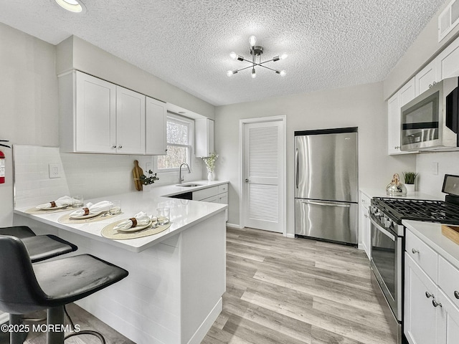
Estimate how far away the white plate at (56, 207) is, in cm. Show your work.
Edges: (36, 206), (68, 206)
True size ≈ 26.8 cm
Apparent size = 68 − 36 = 32 px
Focal length ≈ 200 px
Depth = focal length × true size / apparent size = 200 × 26.8 / 32 = 167.5 cm
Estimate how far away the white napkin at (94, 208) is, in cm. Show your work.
Edges: (71, 212), (113, 206)
True size ≈ 31.2 cm
Apparent size = √((113 − 71)² + (212 − 206)²) = 42 px
Depth = focal length × true size / apparent size = 200 × 31.2 / 42 = 148.6 cm
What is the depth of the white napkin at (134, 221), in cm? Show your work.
Edges: (117, 230), (149, 215)
True size ≈ 21.1 cm
Apparent size = √((149 − 117)² + (230 − 215)²) = 35 px
Depth = focal length × true size / apparent size = 200 × 21.1 / 35 = 120.6 cm
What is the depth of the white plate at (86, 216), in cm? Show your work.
Edges: (69, 217), (100, 215)
True size ≈ 21.8 cm
Apparent size = √((100 − 69)² + (217 − 215)²) = 31 px
Depth = focal length × true size / apparent size = 200 × 21.8 / 31 = 140.6 cm
